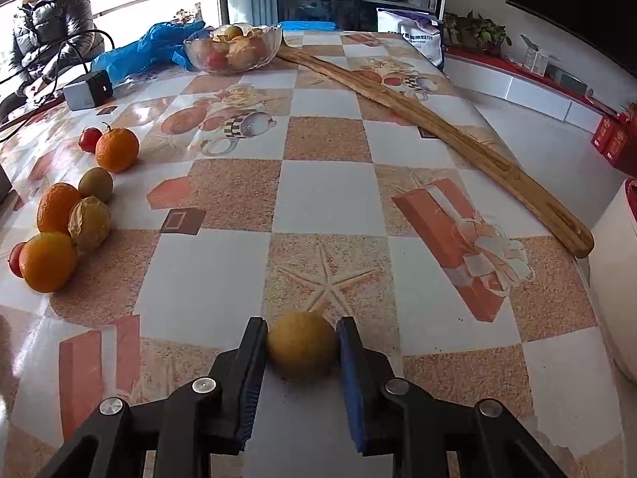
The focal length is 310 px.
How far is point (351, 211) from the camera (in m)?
0.174
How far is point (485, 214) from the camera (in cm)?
17.1
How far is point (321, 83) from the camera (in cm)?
29.6
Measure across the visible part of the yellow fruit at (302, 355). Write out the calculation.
Physical size ≈ 2.5 cm
Opposite edges: (302, 310), (302, 381)
Size in the image = 381 - 310 = 71 px
